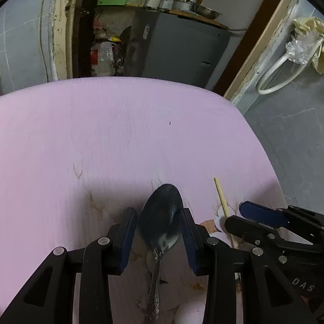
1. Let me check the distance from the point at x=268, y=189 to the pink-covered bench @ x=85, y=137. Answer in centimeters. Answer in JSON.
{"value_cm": 23.9}
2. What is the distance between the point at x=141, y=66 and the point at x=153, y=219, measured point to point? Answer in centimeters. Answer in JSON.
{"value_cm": 92.4}
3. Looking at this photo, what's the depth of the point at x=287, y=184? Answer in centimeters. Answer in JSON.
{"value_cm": 50.8}
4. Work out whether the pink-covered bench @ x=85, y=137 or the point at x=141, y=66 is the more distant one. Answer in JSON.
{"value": "point at x=141, y=66"}
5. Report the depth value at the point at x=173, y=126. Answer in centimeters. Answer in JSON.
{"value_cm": 17.7}
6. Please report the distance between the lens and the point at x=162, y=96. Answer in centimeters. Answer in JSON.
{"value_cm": 19.1}
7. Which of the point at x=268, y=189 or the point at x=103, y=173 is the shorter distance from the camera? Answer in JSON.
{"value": "point at x=103, y=173"}
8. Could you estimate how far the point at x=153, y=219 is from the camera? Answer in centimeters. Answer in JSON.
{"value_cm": 11.2}
